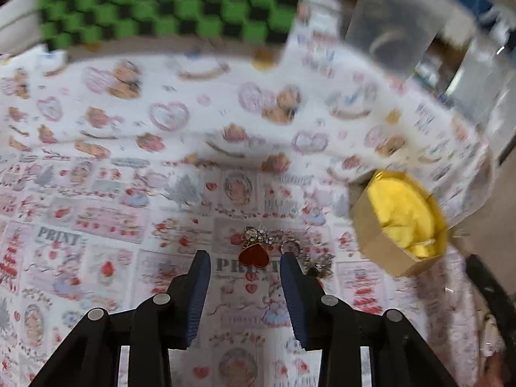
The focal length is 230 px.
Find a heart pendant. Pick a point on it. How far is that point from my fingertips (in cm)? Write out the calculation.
Where the fingertips would meet: pixel (242, 257), depth ≈ 13.1 cm
Heart pendant: pixel (255, 255), depth ≈ 18.4 cm
Forward = object depth - fingertip depth = 18.4 - 13.1 = 5.3 cm
Right of the fingertips ≈ 1.1 cm
Down from the fingertips ≈ 1.3 cm
Straight-line distance = √(forward² + right² + down²) = √(5.3² + 1.1² + 1.3²) = 5.6 cm
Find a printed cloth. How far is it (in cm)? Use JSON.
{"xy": [139, 153], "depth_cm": 22.0}
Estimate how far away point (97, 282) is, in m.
0.141
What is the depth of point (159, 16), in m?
0.096
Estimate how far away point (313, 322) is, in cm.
6.6
